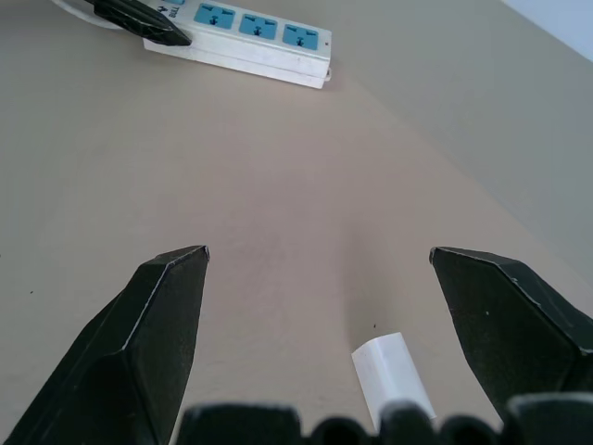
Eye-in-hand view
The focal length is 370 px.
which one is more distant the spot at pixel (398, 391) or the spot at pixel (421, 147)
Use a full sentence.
Between the spot at pixel (398, 391) and the spot at pixel (421, 147), the greater distance from the camera belongs to the spot at pixel (421, 147).
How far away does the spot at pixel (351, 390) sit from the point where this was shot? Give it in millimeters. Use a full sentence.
The spot at pixel (351, 390) sits 224 millimetres from the camera.
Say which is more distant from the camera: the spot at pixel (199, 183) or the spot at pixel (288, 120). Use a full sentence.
Of the spot at pixel (199, 183) and the spot at pixel (288, 120), the camera is farther from the spot at pixel (288, 120).
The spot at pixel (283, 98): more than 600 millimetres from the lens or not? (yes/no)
No.
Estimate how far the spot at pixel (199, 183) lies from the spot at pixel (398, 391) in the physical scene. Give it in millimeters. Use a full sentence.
Measured point to point, the spot at pixel (398, 391) and the spot at pixel (199, 183) are 199 millimetres apart.
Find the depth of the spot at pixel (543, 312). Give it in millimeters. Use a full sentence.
The camera is separated from the spot at pixel (543, 312) by 62 millimetres.
